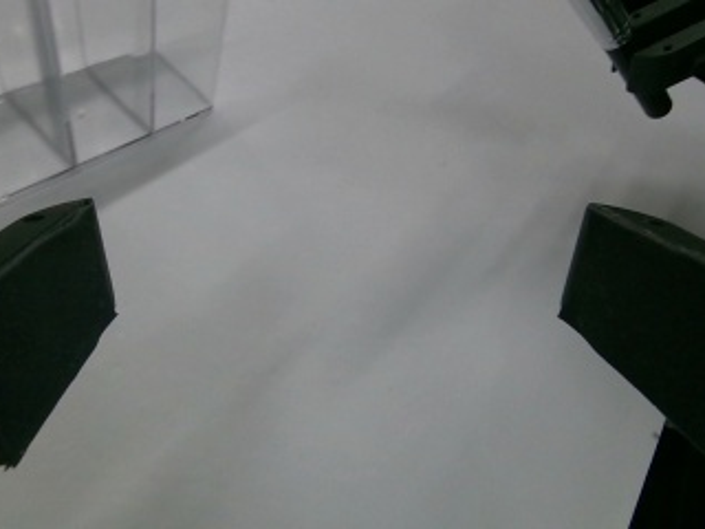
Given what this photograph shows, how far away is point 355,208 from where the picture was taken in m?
0.250

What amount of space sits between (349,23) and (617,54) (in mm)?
196

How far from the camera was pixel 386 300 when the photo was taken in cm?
22.4

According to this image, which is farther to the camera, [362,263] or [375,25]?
[375,25]

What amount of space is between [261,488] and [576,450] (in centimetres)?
13.9

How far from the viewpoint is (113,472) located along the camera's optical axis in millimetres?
150

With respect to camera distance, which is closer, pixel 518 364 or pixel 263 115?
pixel 518 364

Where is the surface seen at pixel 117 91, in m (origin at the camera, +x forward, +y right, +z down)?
(0.194, -0.100, -0.074)

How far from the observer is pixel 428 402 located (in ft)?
0.668

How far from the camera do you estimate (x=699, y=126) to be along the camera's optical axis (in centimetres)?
44.2

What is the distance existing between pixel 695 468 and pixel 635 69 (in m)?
0.182

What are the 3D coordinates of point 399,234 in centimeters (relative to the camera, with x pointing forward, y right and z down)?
(25.0, 2.4, -1.5)

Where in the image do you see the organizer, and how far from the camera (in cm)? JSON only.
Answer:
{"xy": [53, 89], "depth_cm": 16.9}

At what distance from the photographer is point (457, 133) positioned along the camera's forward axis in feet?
1.038

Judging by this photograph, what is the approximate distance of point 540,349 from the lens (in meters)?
0.240

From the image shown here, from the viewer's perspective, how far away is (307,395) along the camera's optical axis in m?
0.187

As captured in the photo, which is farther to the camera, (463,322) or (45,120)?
(463,322)

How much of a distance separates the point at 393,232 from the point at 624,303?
171 mm
